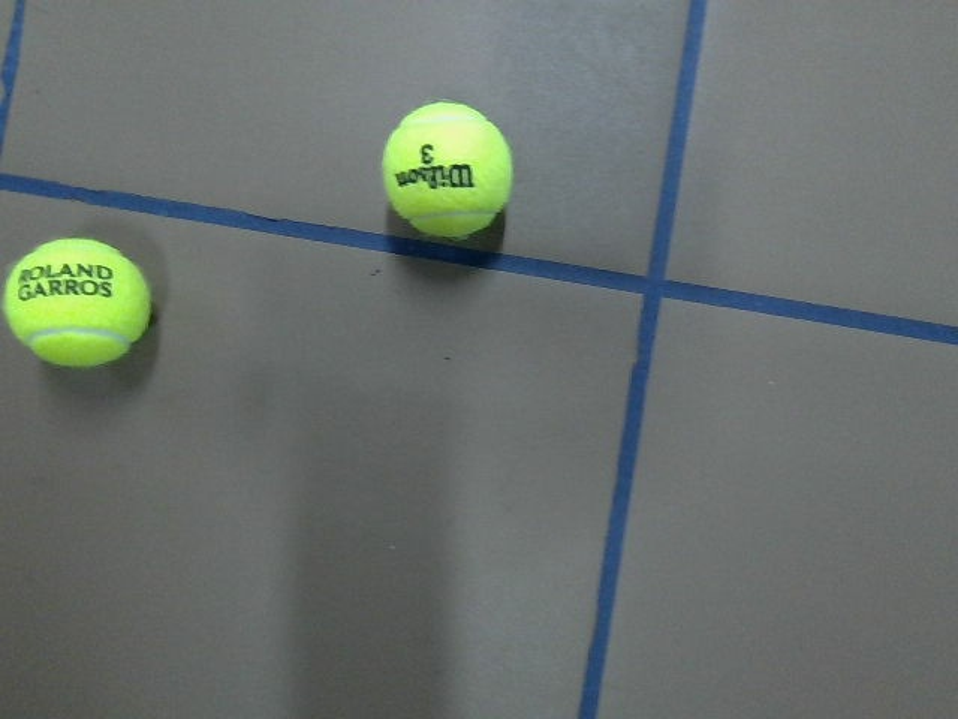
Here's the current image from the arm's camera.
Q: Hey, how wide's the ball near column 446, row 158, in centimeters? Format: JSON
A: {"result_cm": 6.6}
